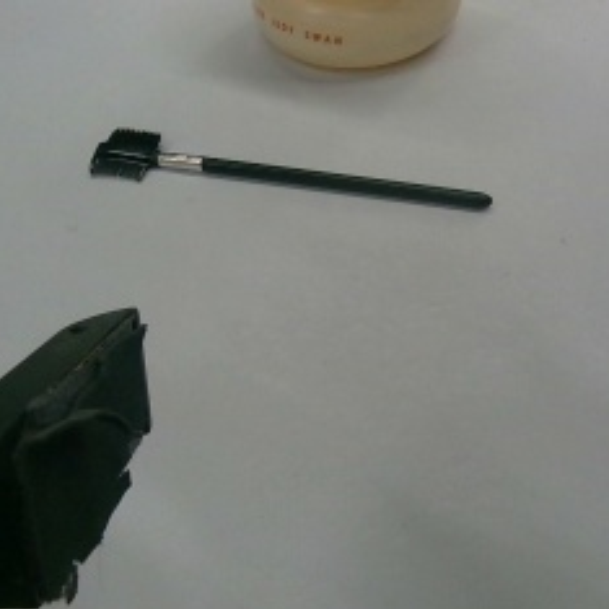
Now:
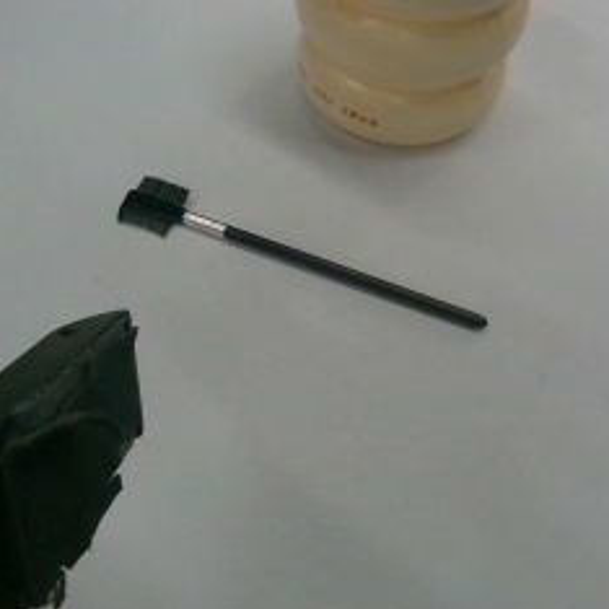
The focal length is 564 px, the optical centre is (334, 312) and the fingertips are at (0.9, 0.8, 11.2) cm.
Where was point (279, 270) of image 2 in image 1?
[262, 190]
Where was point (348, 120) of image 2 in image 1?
[312, 45]
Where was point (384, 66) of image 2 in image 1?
out of view
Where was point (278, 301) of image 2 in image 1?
[266, 217]
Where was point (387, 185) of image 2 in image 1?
[360, 103]
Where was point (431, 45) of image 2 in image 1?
out of view
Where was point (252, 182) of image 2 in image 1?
[224, 121]
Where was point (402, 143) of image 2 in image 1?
[369, 65]
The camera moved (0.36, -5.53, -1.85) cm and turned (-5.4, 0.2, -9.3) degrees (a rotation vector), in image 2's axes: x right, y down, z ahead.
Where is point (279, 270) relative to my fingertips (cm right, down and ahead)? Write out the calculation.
In image 1: (262, 190)
Lens distortion: small
With the camera's turn undone = (262, 190) rotated by (5.4, -0.2, 9.3) degrees = (284, 123)
Shift in y = 123 - 270 = -147 px
Pixels from centre = 123 - 312 = -189 px
Depth = (focal length · move down - pixels from centre · move ahead) / shift = (564 · (-5.53) - (-189) · (-1.85)) / (-147) = (-3118.92 - 349.65) / (-147) = -3468.57 / (-147) = 23.6 cm
Right of the camera = (x - centre x) · depth / focal length = (279 - 334) · 23.6 / 564 = -2.3 cm
Down from the camera = (y - centre y) · depth / focal length = (270 - 312) · 23.6 / 564 = -1.8 cm
Offset = (right, down, depth) - fingertips = (-2.3, -1.8, 23.6) - (0.9, 0.8, 11.2) = (-3.2, -2.6, 12.4) cm
Between the fingers? no
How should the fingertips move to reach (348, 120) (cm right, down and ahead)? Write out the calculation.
In image 1: (312, 45)
Lens distortion: small
With the camera's turn undone = (312, 45) rotated by (5.4, -0.2, 9.3) degrees = (359, -23)
Shift in y = -23 - 120 = -143 px
Pixels from centre = -23 - 312 = -335 px
Depth = (focal length · move down - pixels from centre · move ahead) / shift = (564 · (-5.53) - (-335) · (-1.85)) / (-143) = (-3118.92 - 619.75) / (-143) = -3738.67 / (-143) = 26.1 cm
Right of the camera = (x - centre x) · depth / focal length = (348 - 334) · 26.1 / 564 = 0.6 cm
Down from the camera = (y - centre y) · depth / focal length = (120 - 312) · 26.1 / 564 = -8.9 cm
Offset = (right, down, depth) - fingertips = (0.6, -8.9, 26.1) - (0.9, 0.8, 11.2) = (-0.3, -9.7, 14.9) cm
Between the fingers? no
